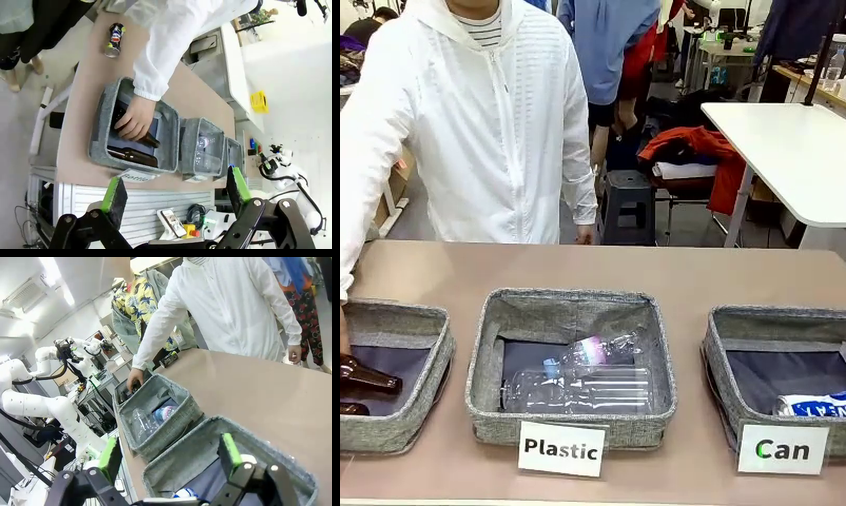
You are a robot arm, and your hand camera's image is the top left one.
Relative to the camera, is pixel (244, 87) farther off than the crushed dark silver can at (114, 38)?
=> Yes
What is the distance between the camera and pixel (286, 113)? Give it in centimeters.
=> The depth is 318.2 centimeters.
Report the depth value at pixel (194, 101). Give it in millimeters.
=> It's about 925 millimeters away.
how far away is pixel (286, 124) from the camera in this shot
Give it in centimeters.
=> 316.0 centimeters, roughly.
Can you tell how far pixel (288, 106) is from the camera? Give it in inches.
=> 122.9 inches from the camera.
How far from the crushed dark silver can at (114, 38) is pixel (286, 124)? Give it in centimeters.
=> It comes to 364.8 centimeters.
